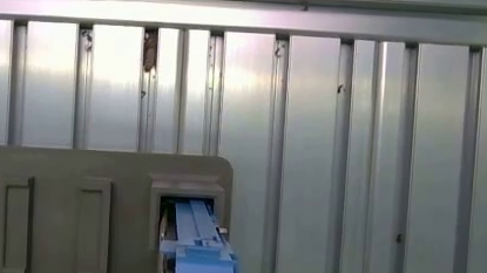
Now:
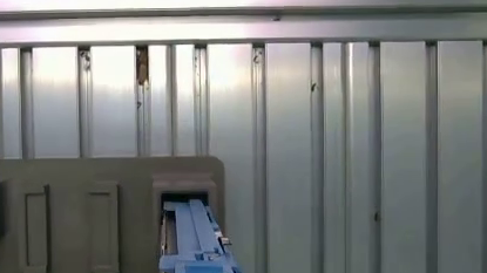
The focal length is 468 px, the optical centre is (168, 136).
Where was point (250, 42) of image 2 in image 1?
[273, 33]
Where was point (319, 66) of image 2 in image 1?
[348, 65]
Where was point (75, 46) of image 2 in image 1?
[77, 23]
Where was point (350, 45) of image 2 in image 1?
[384, 44]
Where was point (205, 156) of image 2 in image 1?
[213, 157]
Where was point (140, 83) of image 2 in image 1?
[146, 70]
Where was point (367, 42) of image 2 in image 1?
[404, 43]
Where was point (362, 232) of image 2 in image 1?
[382, 255]
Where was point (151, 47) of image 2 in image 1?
[162, 30]
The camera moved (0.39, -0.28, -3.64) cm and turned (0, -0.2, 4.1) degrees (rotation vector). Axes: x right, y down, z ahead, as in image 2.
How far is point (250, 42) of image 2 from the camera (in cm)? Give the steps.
Same point in image 1: (273, 33)
Lens distortion: small
Without the rotation = (273, 33) rotated by (0, 0.2, -4.1) degrees = (267, 26)
Disparity in x = 267 - 250 = 17 px
Pixels from centre = 267 - 168 = 99 px
Depth = (focal length × move right - pixels from centre × move ahead) / disparity = (468 × 0.39 - 99 × (-3.64)) / 17 = (182.52 - (-360.36)) / 17 = 542.88 / 17 = 31.9 cm
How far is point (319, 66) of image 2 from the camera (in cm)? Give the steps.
Same point in image 1: (348, 65)
Lens distortion: small
Without the rotation = (348, 65) rotated by (0, 0.2, -4.1) degrees = (344, 52)
Disparity in x = 344 - 319 = 25 px
Pixels from centre = 344 - 168 = 176 px
Depth = (focal length × move right - pixels from centre × move ahead) / disparity = (468 × 0.39 - 176 × (-3.64)) / 25 = (182.52 - (-640.64)) / 25 = 823.16 / 25 = 32.9 cm
